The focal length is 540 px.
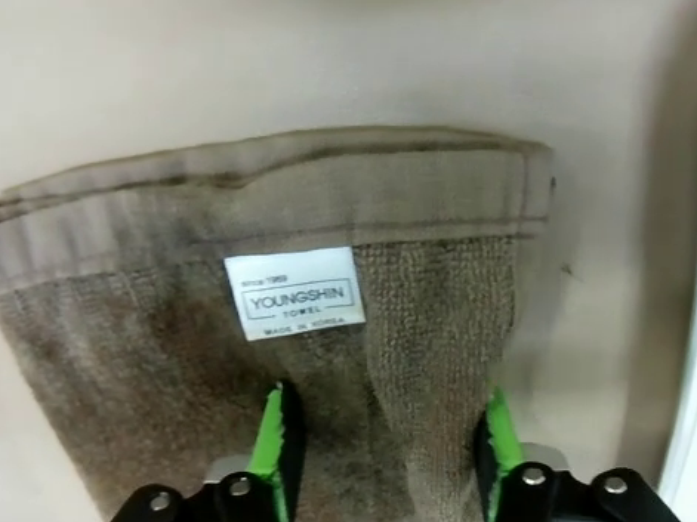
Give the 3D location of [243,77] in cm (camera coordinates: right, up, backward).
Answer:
(-2.6, 4.5, -12.6)

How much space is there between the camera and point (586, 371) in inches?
5.89

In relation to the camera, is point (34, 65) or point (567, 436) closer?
point (34, 65)

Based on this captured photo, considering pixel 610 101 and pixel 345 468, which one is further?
pixel 345 468

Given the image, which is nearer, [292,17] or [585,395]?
[292,17]

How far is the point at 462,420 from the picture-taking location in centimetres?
13.2

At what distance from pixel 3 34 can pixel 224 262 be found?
0.312 feet

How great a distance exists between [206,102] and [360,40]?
0.041 m

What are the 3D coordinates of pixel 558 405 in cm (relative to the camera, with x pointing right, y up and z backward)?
(6.5, -4.5, -15.5)

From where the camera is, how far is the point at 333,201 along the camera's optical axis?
0.402 feet

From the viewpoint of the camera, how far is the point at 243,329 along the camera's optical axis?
0.449 feet

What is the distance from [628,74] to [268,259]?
0.101 metres

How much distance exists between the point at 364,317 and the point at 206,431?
2.36 inches

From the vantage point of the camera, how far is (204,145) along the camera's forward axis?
13.3cm

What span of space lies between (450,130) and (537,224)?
0.101ft

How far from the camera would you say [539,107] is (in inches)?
4.84

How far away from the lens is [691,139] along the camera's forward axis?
122 millimetres

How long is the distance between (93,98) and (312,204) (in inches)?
2.68

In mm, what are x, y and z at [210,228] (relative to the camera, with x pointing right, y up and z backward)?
(-33, 8, -127)

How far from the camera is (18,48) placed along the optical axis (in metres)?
0.125

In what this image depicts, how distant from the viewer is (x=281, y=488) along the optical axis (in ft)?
0.343
